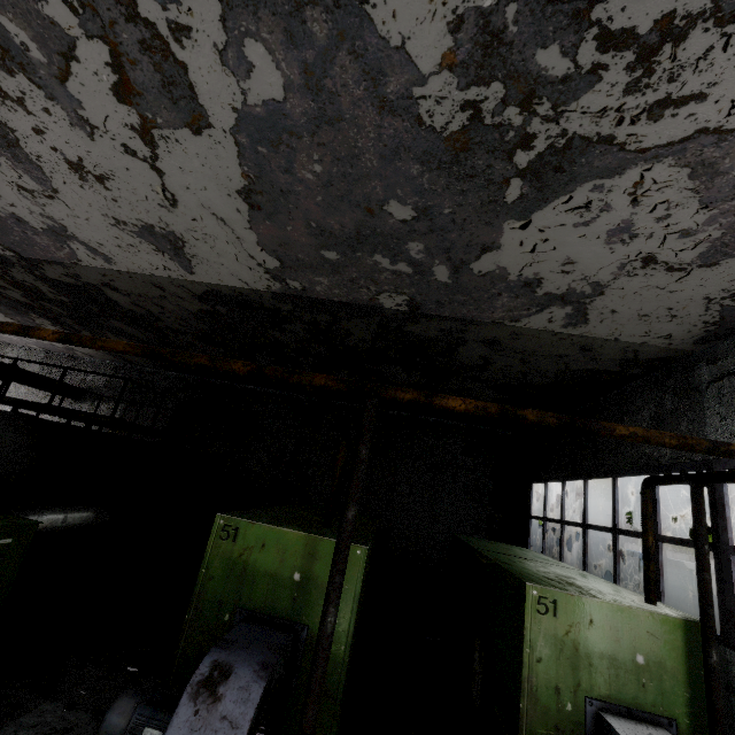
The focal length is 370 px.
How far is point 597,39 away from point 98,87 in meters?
4.48

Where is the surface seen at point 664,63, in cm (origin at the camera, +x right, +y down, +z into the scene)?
(212, -217, 262)

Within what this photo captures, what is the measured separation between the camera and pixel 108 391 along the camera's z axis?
16.5 metres

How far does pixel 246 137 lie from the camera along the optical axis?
390cm

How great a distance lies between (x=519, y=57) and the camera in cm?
276

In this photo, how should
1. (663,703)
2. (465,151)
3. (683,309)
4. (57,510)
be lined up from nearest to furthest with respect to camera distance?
(465,151) < (663,703) < (683,309) < (57,510)

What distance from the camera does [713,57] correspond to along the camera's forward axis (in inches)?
100.0

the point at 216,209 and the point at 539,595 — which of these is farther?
the point at 216,209

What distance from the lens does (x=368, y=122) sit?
3.47 m

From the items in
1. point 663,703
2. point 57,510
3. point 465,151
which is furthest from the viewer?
point 57,510

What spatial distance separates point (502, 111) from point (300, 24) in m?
1.76

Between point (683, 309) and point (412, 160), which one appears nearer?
point (412, 160)

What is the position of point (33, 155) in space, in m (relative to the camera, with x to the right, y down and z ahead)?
(-4.36, -2.77, 4.80)

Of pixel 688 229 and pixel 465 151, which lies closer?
pixel 465 151

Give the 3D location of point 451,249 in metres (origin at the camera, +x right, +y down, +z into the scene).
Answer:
(1.14, -1.59, 4.97)

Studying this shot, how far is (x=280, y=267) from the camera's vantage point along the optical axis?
6.24 m

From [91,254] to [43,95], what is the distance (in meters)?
3.85

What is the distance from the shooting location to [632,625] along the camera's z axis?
4.15m

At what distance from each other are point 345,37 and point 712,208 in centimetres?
380

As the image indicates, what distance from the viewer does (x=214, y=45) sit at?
3090mm

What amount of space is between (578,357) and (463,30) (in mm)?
6250

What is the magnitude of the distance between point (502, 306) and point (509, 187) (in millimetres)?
2477

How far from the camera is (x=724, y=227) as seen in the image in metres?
3.82
